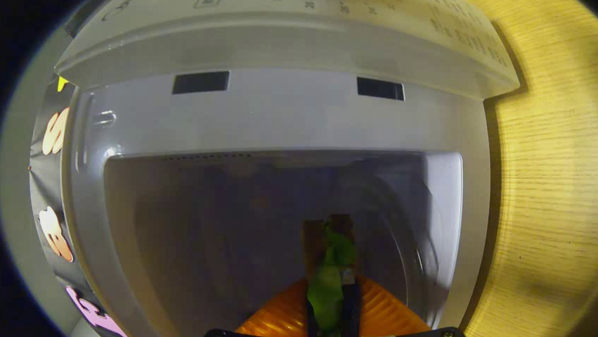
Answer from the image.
Pick the farther one: the spot at column 284, row 304 or the spot at column 404, row 319. Reply in plain English. The spot at column 284, row 304, by depth.
How far away from the viewer does the spot at column 296, row 320 sit in millimetres? Reply in plain English. 76mm.
So how far away from us is the spot at column 360, row 291 in this picture in millimetres? Reply in plain English. The depth is 94mm.
dist the spot at column 296, row 320 to the spot at column 404, row 319 in millimetres? Reply in plain English. Roughly 45mm in a straight line.
